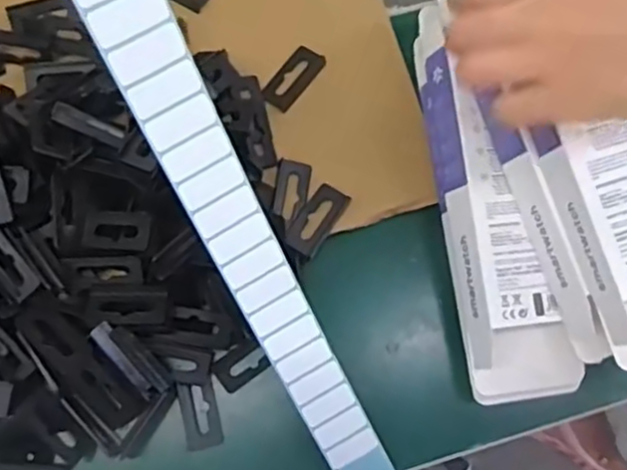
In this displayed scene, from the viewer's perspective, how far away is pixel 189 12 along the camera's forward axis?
0.467 metres

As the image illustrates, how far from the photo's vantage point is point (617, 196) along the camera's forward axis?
0.342 m

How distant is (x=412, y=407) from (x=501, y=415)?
56 millimetres

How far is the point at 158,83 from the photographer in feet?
0.914

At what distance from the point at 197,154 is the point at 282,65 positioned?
18.0cm

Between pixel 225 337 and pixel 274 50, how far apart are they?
198mm

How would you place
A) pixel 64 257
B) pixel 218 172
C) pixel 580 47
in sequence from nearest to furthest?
pixel 580 47, pixel 218 172, pixel 64 257

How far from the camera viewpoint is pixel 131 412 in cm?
41.0

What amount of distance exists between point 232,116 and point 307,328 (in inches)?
5.98

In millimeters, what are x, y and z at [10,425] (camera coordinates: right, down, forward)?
(-177, 112, 392)

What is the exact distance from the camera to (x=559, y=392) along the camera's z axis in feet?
1.365

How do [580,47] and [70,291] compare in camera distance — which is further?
[70,291]

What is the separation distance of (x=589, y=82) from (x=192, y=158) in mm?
174

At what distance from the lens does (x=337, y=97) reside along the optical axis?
45.5cm

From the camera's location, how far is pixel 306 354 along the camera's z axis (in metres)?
0.373

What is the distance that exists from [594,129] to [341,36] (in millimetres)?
192

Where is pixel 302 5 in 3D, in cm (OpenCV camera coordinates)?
(-0.8, -16.1, 47.0)

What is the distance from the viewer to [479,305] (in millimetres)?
388

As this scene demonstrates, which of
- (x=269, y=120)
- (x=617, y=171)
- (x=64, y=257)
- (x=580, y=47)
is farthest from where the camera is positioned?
(x=269, y=120)

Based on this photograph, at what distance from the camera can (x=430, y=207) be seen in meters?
0.445

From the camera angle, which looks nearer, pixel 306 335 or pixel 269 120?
pixel 306 335

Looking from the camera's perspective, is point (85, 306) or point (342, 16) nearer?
point (85, 306)

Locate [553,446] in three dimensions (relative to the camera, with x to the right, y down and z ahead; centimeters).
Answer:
(40.7, 35.9, 113.8)
